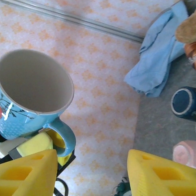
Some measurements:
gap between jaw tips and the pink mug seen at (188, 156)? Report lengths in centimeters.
31.5
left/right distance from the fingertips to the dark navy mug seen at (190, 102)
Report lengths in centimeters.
23.5 right
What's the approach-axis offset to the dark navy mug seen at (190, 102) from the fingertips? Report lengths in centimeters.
26.6
